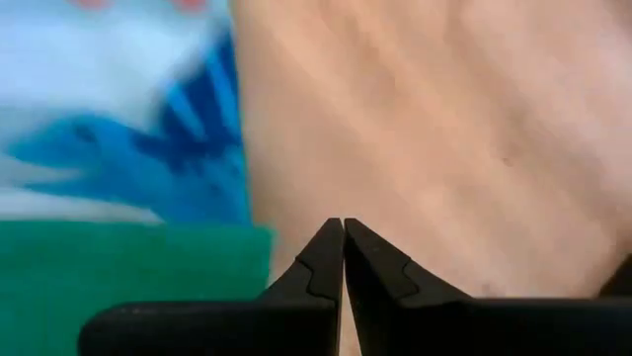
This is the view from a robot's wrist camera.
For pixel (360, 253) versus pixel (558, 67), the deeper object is pixel (558, 67).
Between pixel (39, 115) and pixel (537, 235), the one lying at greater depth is pixel (537, 235).
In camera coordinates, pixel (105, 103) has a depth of 16.3 cm.
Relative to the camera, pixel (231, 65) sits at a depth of 17.4 cm.
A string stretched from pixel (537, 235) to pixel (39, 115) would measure 29.7 cm.
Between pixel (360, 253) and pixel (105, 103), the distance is 15.7 cm.
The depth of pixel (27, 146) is 15.7 cm.
